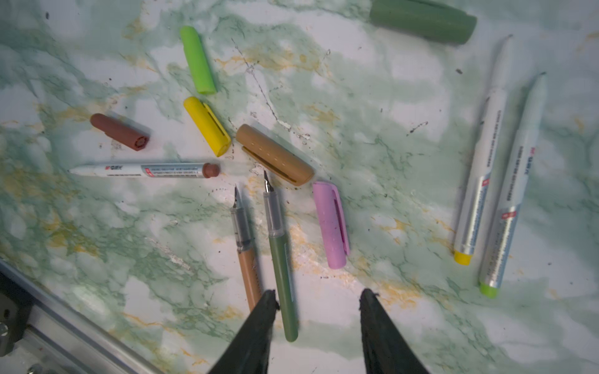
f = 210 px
If this picture were rotated 180 degrees, would the pink cap at pixel (331, 225) end up to the left or right of the dark green cap at pixel (421, 21)? Answer: right
Exchanging the dark green cap at pixel (421, 21) with the pink cap at pixel (331, 225), does the dark green cap at pixel (421, 21) travel toward the image's right or left side? Answer: left
In a coordinate system for this image where y increases upward, would the pink cap at pixel (331, 225) get a lower y value than the dark green cap at pixel (421, 21)? Answer: yes
